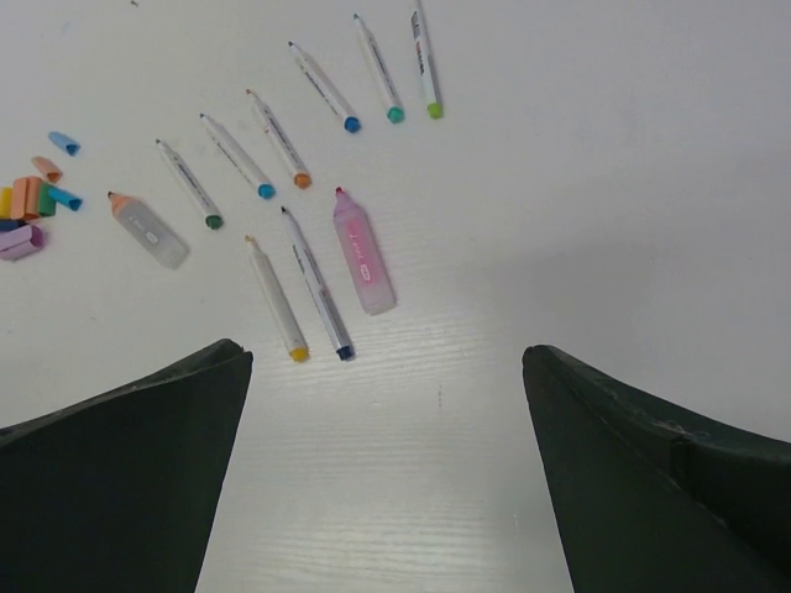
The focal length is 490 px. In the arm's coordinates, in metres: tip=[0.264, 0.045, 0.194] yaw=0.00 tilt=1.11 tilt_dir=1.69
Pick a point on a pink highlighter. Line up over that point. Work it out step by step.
Pink highlighter: at (359, 243)
Where the gripper would land: (455, 380)
Gap right in the picture ≈ -0.067 m
Gap up in the picture ≈ 0.099 m
Picture right, in the arm's axes = (cos(yaw), sin(yaw)) = (cos(0.00), sin(0.00)) = (1.000, 0.000)
Picture up, in the arm's axes = (-sin(yaw), cos(yaw)) = (0.000, 1.000)
Move = gap right * picture right + gap up * picture up = -0.067 * (1.000, 0.000) + 0.099 * (0.000, 1.000) = (-0.067, 0.099) m
New position = tip + move = (0.264, 0.045) + (-0.067, 0.099) = (0.197, 0.144) m
Length of the move = sqrt((-0.067)^2 + 0.099^2) = 0.120 m
Lined up already (within 0.02 m)? 0.120 >= 0.02, so no
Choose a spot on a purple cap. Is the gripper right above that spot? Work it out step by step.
Purple cap: at (22, 241)
Where the gripper would land: (455, 380)
Gap right in the picture ≈ -0.382 m
Gap up in the picture ≈ 0.124 m
Picture right, in the arm's axes = (cos(yaw), sin(yaw)) = (cos(0.00), sin(0.00)) = (1.000, 0.000)
Picture up, in the arm's axes = (-sin(yaw), cos(yaw)) = (0.000, 1.000)
Move = gap right * picture right + gap up * picture up = -0.382 * (1.000, 0.000) + 0.124 * (0.000, 1.000) = (-0.382, 0.124) m
New position = tip + move = (0.264, 0.045) + (-0.382, 0.124) = (-0.118, 0.169) m
Length of the move = sqrt((-0.382)^2 + 0.124^2) = 0.402 m
Lined up (within 0.02 m)? 0.402 >= 0.02, so no
